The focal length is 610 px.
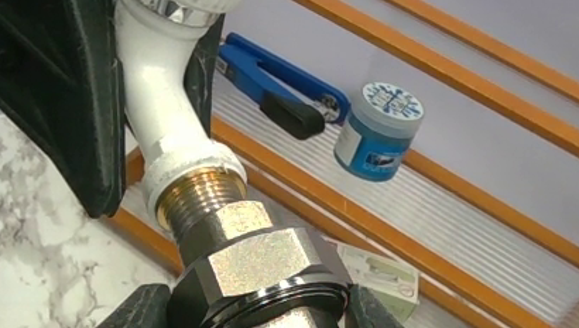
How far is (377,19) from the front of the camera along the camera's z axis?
0.535m

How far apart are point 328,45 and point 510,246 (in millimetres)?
477

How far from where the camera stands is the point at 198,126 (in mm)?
163

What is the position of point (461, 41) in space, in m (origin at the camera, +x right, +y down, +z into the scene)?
(0.146, -0.103, 0.534)

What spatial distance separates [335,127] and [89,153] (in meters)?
0.445

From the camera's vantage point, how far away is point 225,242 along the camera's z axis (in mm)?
128

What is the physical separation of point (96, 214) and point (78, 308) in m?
0.427

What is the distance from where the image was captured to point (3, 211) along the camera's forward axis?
2.032 feet

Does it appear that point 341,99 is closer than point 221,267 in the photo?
No

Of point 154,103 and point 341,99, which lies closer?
point 154,103

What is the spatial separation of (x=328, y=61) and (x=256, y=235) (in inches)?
33.67

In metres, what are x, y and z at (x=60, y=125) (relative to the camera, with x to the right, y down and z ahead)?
(-0.069, -0.011, 0.185)

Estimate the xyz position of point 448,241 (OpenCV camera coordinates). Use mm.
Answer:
(143, 70, 549)

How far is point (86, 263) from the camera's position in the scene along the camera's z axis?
0.598m

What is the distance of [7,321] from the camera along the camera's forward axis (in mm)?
524

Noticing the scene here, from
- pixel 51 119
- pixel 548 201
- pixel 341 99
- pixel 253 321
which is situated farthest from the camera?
pixel 548 201

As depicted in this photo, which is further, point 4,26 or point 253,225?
point 4,26

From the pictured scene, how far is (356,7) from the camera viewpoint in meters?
0.540

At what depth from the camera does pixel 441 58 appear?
0.477 m

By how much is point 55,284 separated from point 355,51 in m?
0.591

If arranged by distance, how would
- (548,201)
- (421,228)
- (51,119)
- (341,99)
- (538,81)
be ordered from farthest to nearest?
1. (548,201)
2. (341,99)
3. (421,228)
4. (538,81)
5. (51,119)

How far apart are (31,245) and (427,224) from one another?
383 millimetres

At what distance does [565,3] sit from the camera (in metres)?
0.695
